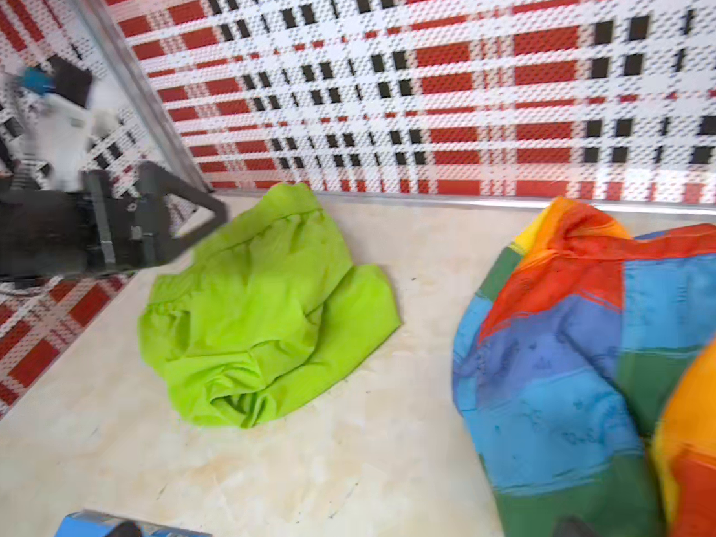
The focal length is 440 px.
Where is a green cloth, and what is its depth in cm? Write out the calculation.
Pixel: (257, 327)
Endpoints: (169, 391), (348, 250)
Size in the image = √((348 − 169)² + (391 − 250)²) = 228 px
Real size ≈ 24.3 cm
Distance = focal length × real size ÷ size in the image = 440 × 24.3 ÷ 228 = 46.9 cm
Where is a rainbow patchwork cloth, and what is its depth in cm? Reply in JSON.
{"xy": [666, 459], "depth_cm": 20.7}
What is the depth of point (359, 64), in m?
0.58
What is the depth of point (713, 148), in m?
0.47
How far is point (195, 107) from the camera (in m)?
0.75
